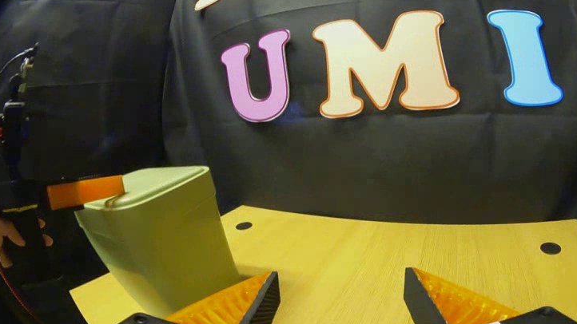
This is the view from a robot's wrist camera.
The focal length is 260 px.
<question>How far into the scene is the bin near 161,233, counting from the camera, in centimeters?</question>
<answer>about 31.6 cm</answer>
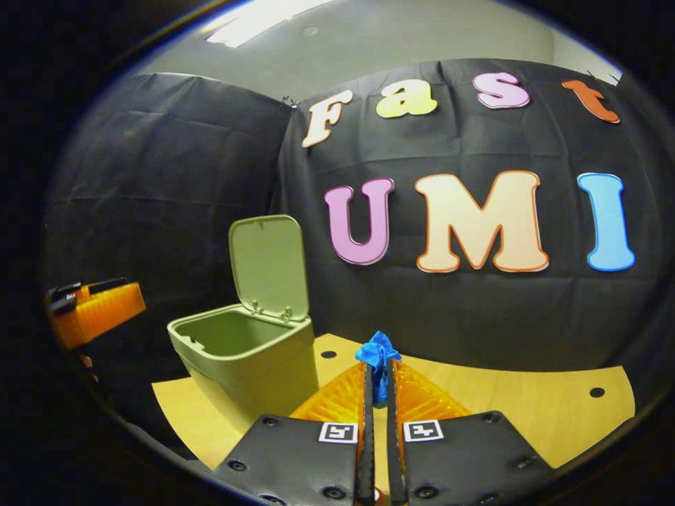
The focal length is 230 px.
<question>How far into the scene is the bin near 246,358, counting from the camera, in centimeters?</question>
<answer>about 23.8 cm</answer>
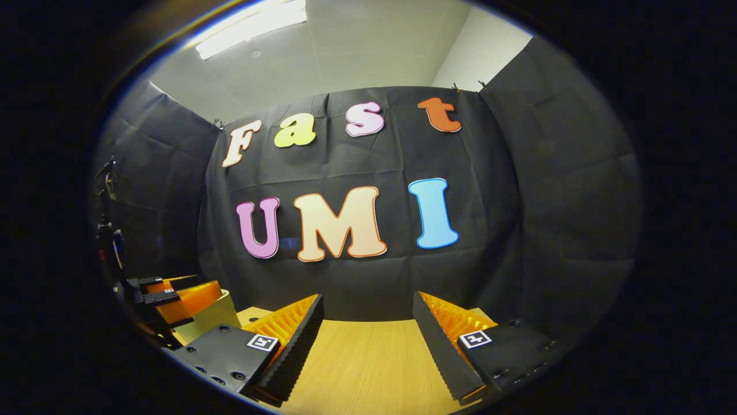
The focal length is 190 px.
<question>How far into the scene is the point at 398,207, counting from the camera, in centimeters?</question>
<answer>about 74.6 cm</answer>
